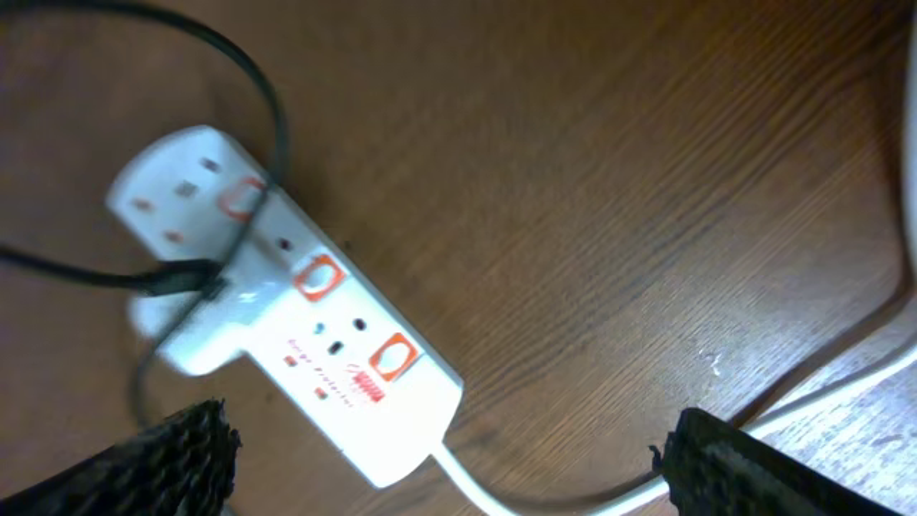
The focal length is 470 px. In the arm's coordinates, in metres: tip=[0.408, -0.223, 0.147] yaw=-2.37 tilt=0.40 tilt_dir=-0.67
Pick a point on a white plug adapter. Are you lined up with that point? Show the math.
White plug adapter: at (194, 328)
Going straight down, the gripper lands at: (471, 311)
Gap right in the picture ~ -0.120 m
Gap up in the picture ~ 0.000 m
Picture right, in the arm's axes = (cos(yaw), sin(yaw)) = (cos(-2.37), sin(-2.37)) = (-0.717, -0.697)
Picture up, in the arm's axes = (-sin(yaw), cos(yaw)) = (0.697, -0.717)
Move = gap right * picture right + gap up * picture up = -0.120 * (-0.717, -0.697) + 0.000 * (0.697, -0.717) = (0.086, 0.084) m
Target = tip + move = (0.408, -0.223) + (0.086, 0.084) = (0.494, -0.139) m
Length of the move = sqrt(0.086**2 + 0.084**2) = 0.120 m
Lined up (within 0.02 m)? 0.120 >= 0.02, so no
